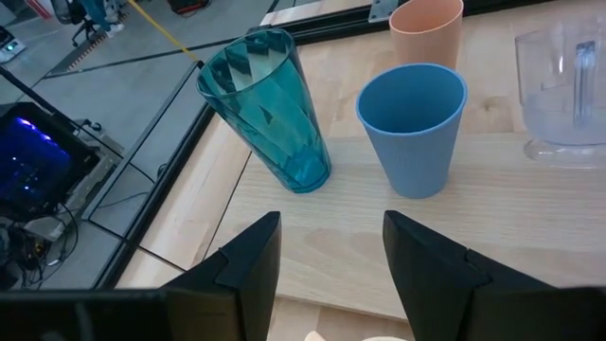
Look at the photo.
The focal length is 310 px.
<question>Tell me how far the end effector's fingertips are from the orange cup. In cm, please. No need to be exact. Digits only.</question>
<answer>36</answer>
<question>How far is the fingertip position from the teal tumbler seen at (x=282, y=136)? In cm, please. No need to be exact. Digits only.</question>
<answer>18</answer>
